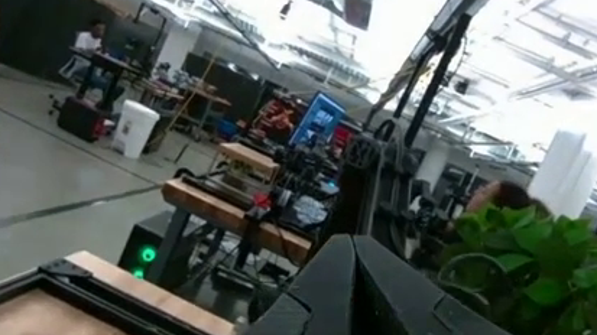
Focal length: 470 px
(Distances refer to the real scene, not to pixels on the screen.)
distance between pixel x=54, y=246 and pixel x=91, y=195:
1.07 meters
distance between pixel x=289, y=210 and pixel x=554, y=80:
3.56 meters
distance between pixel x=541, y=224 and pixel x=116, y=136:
5.18 meters
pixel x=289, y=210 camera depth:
1.99 meters
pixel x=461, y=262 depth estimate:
0.56 meters
